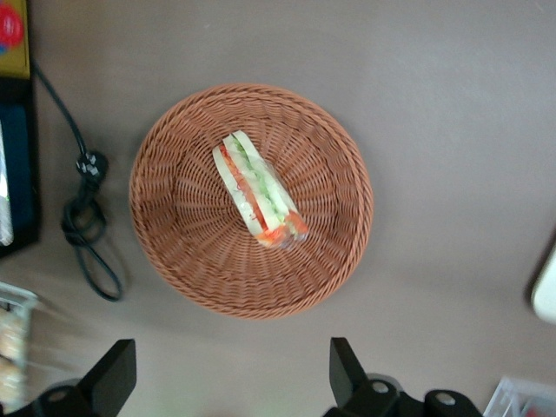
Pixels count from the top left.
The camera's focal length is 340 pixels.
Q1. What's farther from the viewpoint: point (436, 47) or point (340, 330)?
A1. point (340, 330)

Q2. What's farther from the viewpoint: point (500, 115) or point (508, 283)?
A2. point (508, 283)

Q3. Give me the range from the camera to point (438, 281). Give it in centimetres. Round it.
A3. 46

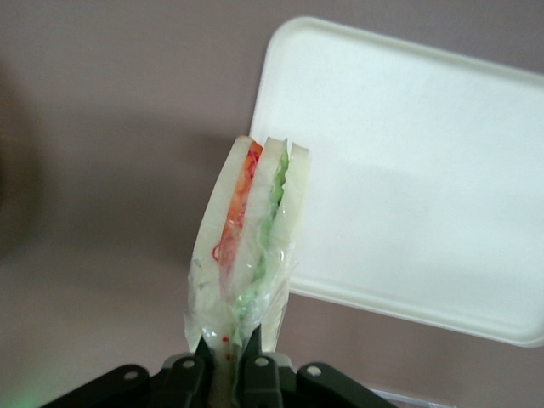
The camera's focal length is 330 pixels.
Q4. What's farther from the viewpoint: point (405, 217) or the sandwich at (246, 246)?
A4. point (405, 217)

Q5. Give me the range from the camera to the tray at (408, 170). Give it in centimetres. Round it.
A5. 33

